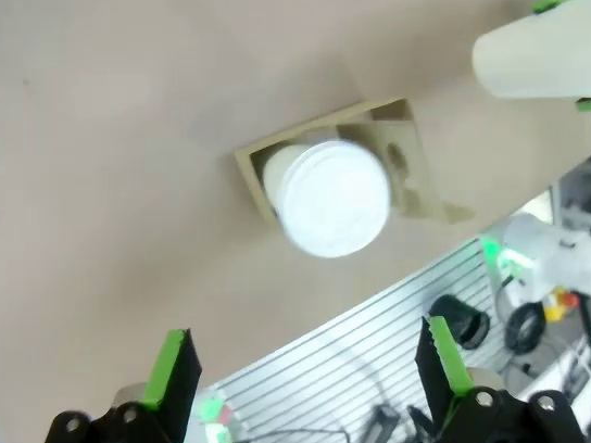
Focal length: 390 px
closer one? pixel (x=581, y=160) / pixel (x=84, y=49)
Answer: pixel (x=84, y=49)
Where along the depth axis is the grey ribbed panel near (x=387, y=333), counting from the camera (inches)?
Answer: roughly 28.8 in
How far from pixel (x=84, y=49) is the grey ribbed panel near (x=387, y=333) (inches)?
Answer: roughly 27.0 in
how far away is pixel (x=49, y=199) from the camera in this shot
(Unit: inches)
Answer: roughly 14.9 in
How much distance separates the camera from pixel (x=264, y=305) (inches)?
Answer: roughly 19.0 in
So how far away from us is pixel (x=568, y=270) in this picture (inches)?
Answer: roughly 25.7 in
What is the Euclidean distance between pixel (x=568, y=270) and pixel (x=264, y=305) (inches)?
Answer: roughly 24.0 in
